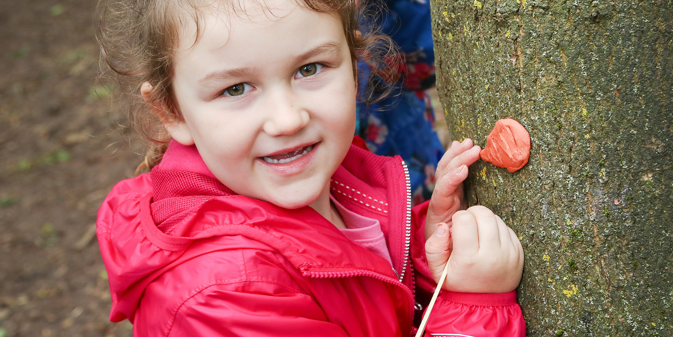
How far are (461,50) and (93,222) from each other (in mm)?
4209

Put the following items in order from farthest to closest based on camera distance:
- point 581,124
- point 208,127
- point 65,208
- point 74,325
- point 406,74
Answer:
1. point 65,208
2. point 74,325
3. point 406,74
4. point 208,127
5. point 581,124

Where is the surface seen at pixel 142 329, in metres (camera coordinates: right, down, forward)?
(-0.50, 0.41, 1.64)

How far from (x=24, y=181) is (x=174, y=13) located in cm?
481

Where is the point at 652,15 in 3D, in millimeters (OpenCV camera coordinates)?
(660, -318, 1245)

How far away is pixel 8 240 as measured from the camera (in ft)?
16.3

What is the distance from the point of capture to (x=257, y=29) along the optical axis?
4.90ft

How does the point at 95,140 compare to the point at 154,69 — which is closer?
the point at 154,69

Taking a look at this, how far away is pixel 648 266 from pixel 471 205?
54 cm

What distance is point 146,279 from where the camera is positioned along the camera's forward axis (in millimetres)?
1612

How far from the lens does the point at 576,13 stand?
51.8 inches

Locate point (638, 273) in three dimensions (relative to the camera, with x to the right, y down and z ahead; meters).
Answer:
(0.67, 0.23, 1.35)

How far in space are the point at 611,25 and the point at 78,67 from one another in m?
7.34

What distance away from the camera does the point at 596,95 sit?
133 cm

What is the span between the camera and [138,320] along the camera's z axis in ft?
5.49

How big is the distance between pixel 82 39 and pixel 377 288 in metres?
7.65

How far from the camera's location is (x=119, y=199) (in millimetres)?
1928

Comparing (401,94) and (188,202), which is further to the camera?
(401,94)

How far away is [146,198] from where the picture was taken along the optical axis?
5.73 feet

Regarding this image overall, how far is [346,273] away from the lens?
1609 millimetres

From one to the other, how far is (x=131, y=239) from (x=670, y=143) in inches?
52.7

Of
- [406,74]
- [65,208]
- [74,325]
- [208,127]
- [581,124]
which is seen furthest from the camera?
[65,208]

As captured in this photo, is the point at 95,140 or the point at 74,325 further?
the point at 95,140
